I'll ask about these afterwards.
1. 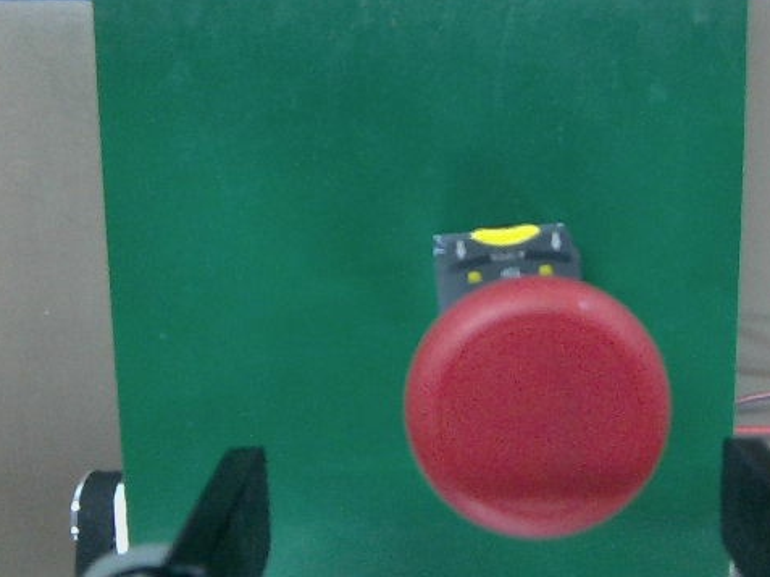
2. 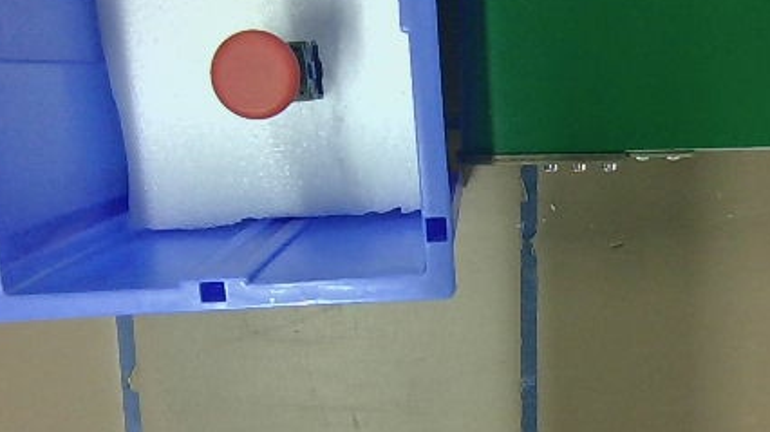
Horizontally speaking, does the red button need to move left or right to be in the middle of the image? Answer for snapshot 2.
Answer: Right.
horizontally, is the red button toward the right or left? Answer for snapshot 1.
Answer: Right.
